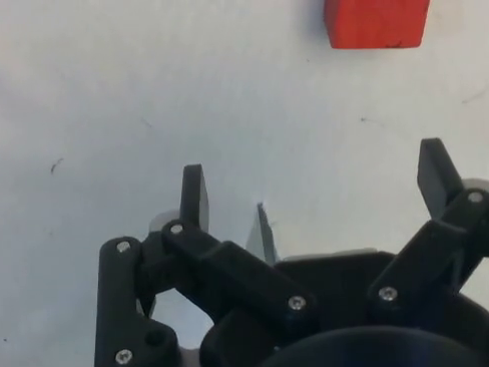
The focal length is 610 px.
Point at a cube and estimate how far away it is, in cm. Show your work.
Position in the image: (377, 22)
Opposite edges: (325, 24), (425, 24)
Span in the image = 425 - 325 = 100 px
True span ≈ 5.6 cm
Depth = focal length × true span / span in the image = 610 × 5.6 / 100 = 34.2 cm
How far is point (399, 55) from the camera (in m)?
0.399
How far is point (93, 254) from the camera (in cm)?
51.2
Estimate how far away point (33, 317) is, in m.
0.563
